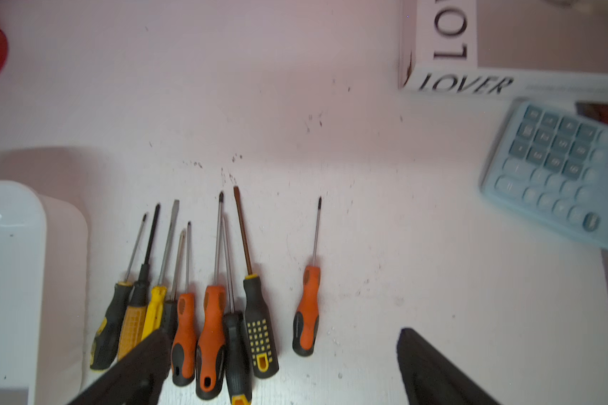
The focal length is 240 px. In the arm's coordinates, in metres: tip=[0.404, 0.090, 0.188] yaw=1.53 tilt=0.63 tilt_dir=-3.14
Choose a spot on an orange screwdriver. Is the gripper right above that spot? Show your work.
Orange screwdriver: at (305, 326)
Spot straight below the gripper: (293, 282)
Error right in the image ~ 0.012 m
Error up in the image ~ -0.038 m
Image right, in the arm's axes = (cos(yaw), sin(yaw)) = (cos(1.53), sin(1.53)) = (0.041, 0.999)
Image up, in the arm's axes = (-sin(yaw), cos(yaw)) = (-0.999, 0.041)
Move = error right * image right + error up * image up = 0.012 * (0.041, 0.999) + (-0.038) * (-0.999, 0.041) = (0.038, 0.010) m
Target = tip + move = (0.404, 0.090) + (0.038, 0.010) = (0.442, 0.100) m
Distance to move = sqrt(0.038**2 + 0.010**2) = 0.039 m
Lined up (within 0.02 m)? 0.039 >= 0.02, so no
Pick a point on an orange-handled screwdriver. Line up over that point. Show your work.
Orange-handled screwdriver: at (186, 335)
Spot straight below the gripper: (293, 282)
Error right in the image ~ -0.109 m
Error up in the image ~ -0.048 m
Image right, in the arm's axes = (cos(yaw), sin(yaw)) = (cos(1.53), sin(1.53)) = (0.041, 0.999)
Image up, in the arm's axes = (-sin(yaw), cos(yaw)) = (-0.999, 0.041)
Move = error right * image right + error up * image up = -0.109 * (0.041, 0.999) + (-0.048) * (-0.999, 0.041) = (0.043, -0.111) m
Target = tip + move = (0.404, 0.090) + (0.043, -0.111) = (0.447, -0.021) m
Distance to move = sqrt(0.043**2 + (-0.111)**2) = 0.119 m
Lined up to begin with (within 0.02 m)? 0.119 >= 0.02, so no
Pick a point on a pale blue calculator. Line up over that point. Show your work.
Pale blue calculator: at (564, 166)
Spot straight below the gripper: (293, 282)
Error right in the image ~ 0.284 m
Error up in the image ~ 0.118 m
Image right, in the arm's axes = (cos(yaw), sin(yaw)) = (cos(1.53), sin(1.53)) = (0.041, 0.999)
Image up, in the arm's axes = (-sin(yaw), cos(yaw)) = (-0.999, 0.041)
Move = error right * image right + error up * image up = 0.284 * (0.041, 0.999) + 0.118 * (-0.999, 0.041) = (-0.106, 0.289) m
Target = tip + move = (0.404, 0.090) + (-0.106, 0.289) = (0.298, 0.379) m
Distance to move = sqrt((-0.106)**2 + 0.289**2) = 0.308 m
Lined up to begin with (within 0.02 m)? 0.308 >= 0.02, so no
